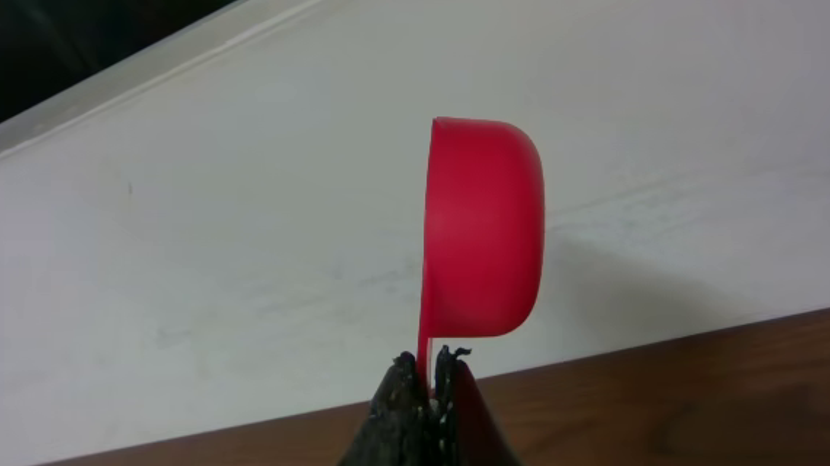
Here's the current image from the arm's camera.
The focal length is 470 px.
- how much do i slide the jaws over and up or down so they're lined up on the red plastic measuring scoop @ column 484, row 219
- Right 1.3 cm / up 3.6 cm.
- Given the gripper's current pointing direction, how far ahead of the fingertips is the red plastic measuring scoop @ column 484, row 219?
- 1.4 cm.
